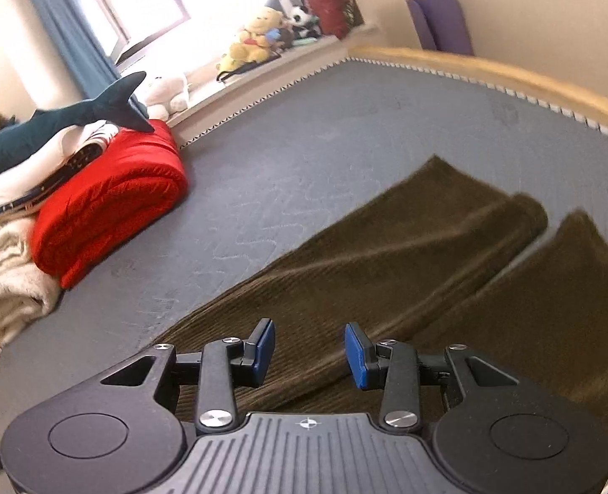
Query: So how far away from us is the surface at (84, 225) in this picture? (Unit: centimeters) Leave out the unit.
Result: 74.4
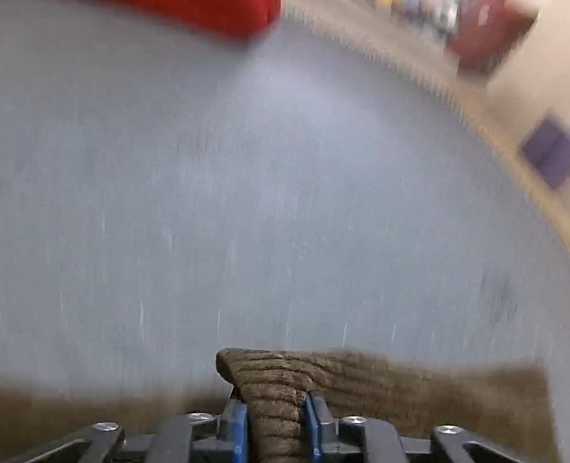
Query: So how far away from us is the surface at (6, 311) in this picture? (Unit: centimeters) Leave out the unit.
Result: 20.8
